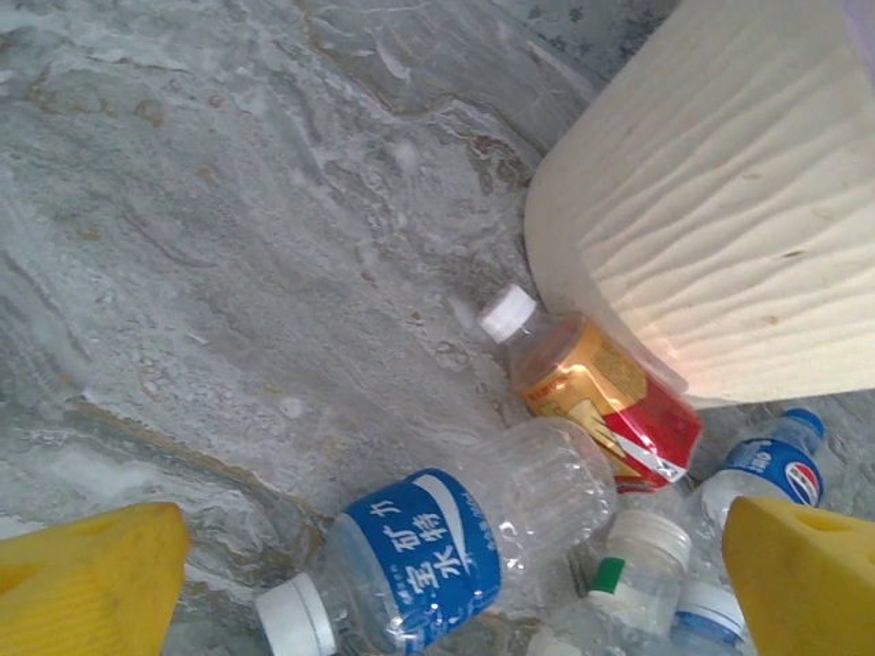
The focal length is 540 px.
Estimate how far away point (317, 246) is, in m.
0.289
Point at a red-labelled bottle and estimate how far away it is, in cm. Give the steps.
Pixel: (600, 403)
Edge pixels: (491, 304), (684, 471)
Apparent size = √((684 − 491)² + (471 − 304)²) = 255 px
Physical size ≈ 13.2 cm
Depth = focal length × physical size ÷ apparent size = 540 × 13.2 ÷ 255 = 28.0 cm
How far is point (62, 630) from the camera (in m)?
0.066
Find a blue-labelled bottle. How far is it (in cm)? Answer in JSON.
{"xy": [425, 547], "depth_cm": 20.1}
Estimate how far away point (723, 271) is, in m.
0.232
